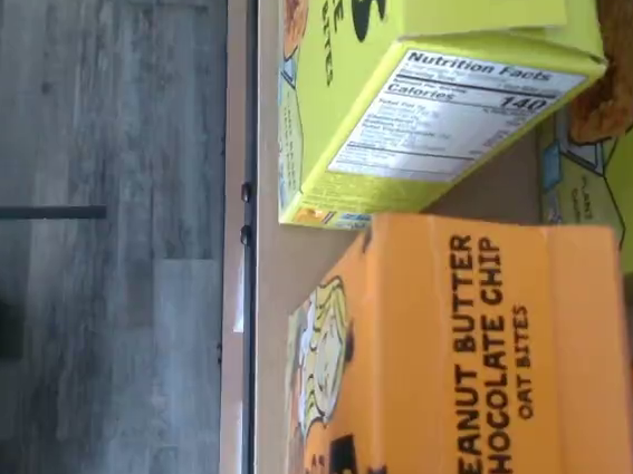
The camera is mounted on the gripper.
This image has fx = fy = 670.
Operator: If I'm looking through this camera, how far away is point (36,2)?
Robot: 42.4 inches.
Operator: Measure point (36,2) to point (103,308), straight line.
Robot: 20.0 inches.
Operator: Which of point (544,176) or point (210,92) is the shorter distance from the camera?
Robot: Point (544,176).
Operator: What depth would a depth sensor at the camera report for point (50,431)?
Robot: 36.0 inches.
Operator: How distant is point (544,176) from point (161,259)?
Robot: 30.6 inches.
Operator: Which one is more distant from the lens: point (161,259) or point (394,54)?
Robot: Point (161,259).
